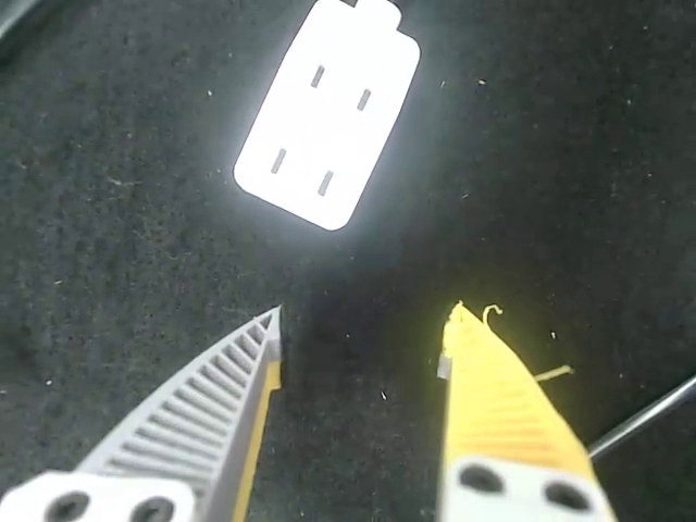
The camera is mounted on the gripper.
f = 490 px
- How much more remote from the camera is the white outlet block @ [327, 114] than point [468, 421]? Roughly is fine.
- 2 cm
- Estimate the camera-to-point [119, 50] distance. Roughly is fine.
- 13 cm
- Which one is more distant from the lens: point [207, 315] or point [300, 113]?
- point [207, 315]
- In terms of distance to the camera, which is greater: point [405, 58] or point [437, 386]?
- point [437, 386]
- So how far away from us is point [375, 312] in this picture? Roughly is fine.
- 14 cm
